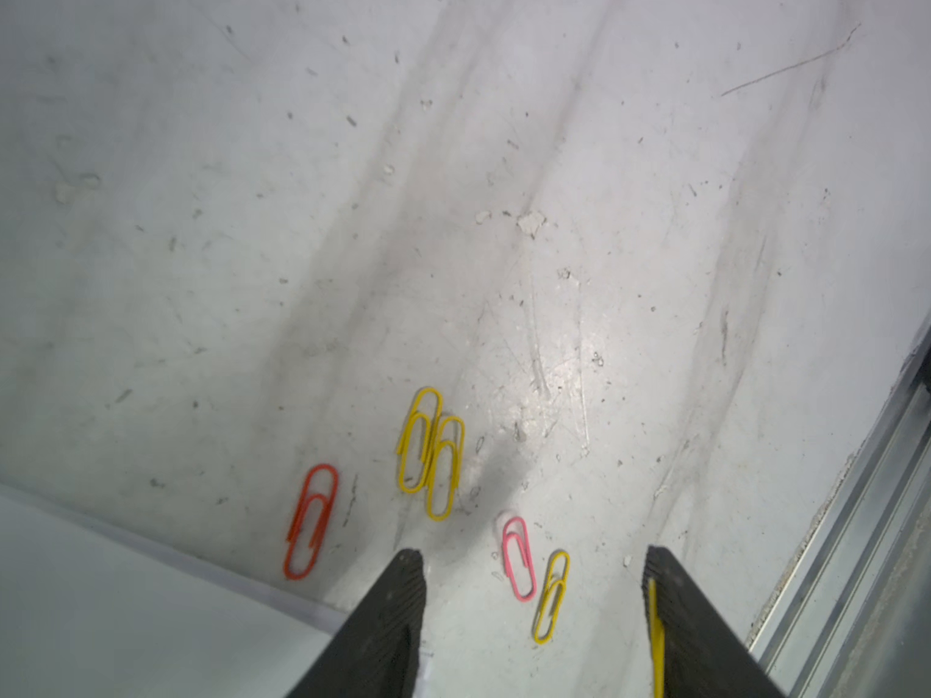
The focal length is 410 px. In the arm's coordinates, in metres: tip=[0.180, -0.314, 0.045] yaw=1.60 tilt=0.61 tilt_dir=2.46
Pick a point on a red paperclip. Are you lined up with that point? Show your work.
Red paperclip: at (327, 501)
Going straight down, the gripper lands at: (483, 512)
Gap right in the picture ≈ -0.042 m
Gap up in the picture ≈ 0.010 m
Picture right, in the arm's axes = (cos(yaw), sin(yaw)) = (cos(1.60), sin(1.60)) = (-0.029, 1.000)
Picture up, in the arm's axes = (-sin(yaw), cos(yaw)) = (-1.000, -0.029)
Move = gap right × picture right + gap up × picture up = -0.042 × (-0.029, 1.000) + 0.010 × (-1.000, -0.029) = (-0.009, -0.042) m
New position = tip + move = (0.180, -0.314) + (-0.009, -0.042) = (0.171, -0.356) m
Distance to move = √((-0.009)² + (-0.042)²) = 0.043 m
Lined up (within 0.02 m)? 0.043 ≥ 0.02, so no
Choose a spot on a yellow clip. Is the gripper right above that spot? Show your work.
Yellow clip: at (555, 584)
Going straight down, the gripper lands at: (483, 512)
Gap right in the picture ≈ 0.025 m
Gap up in the picture ≈ -0.028 m
Picture right, in the arm's axes = (cos(yaw), sin(yaw)) = (cos(1.60), sin(1.60)) = (-0.029, 1.000)
Picture up, in the arm's axes = (-sin(yaw), cos(yaw)) = (-1.000, -0.029)
Move = gap right × picture right + gap up × picture up = 0.025 × (-0.029, 1.000) + (-0.028) × (-1.000, -0.029) = (0.027, 0.026) m
New position = tip + move = (0.180, -0.314) + (0.027, 0.026) = (0.207, -0.288) m
Distance to move = √(0.027² + 0.026²) = 0.037 m
Lined up (within 0.02 m)? 0.037 ≥ 0.02, so no
